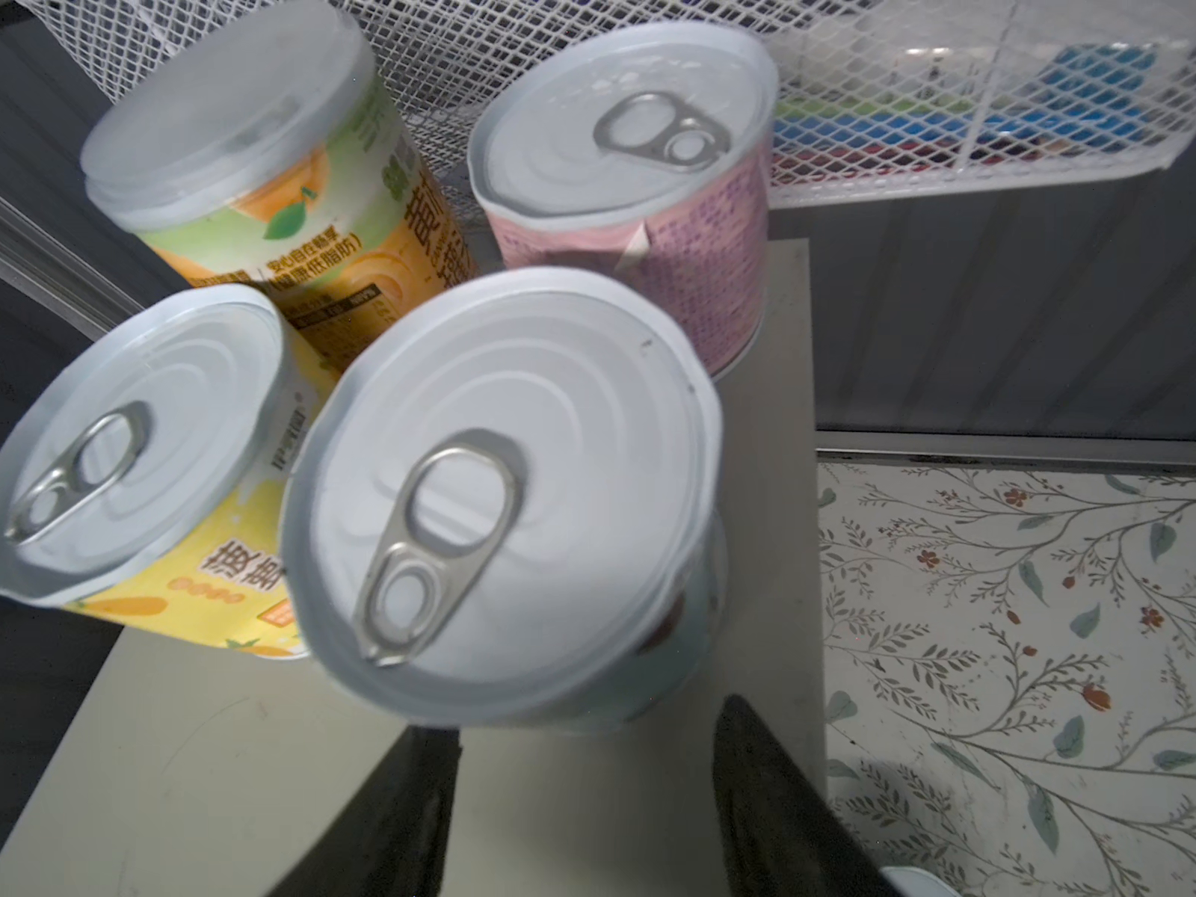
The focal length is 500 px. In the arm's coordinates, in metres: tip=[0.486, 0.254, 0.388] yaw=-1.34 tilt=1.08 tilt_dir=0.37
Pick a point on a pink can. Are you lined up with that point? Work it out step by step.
Pink can: pixel (622, 144)
Where the gripper would land if lowered vertically: (610, 738)
Gap right in the picture ≈ 0.021 m
Gap up in the picture ≈ 0.104 m
Picture right, in the arm's axes = (cos(yaw), sin(yaw)) = (cos(-1.34), sin(-1.34)) = (0.229, -0.973)
Picture up, in the arm's axes = (-sin(yaw), cos(yaw)) = (0.973, 0.229)
Move = gap right × picture right + gap up × picture up = 0.021 × (0.229, -0.973) + 0.104 × (0.973, 0.229) = (0.106, 0.003) m
Goal = tip + move = (0.486, 0.254) + (0.106, 0.003) = (0.592, 0.257) m
Length of the move = √(0.106² + 0.003²) = 0.106 m
Lined up (within 0.02 m)? 0.106 ≥ 0.02, so no
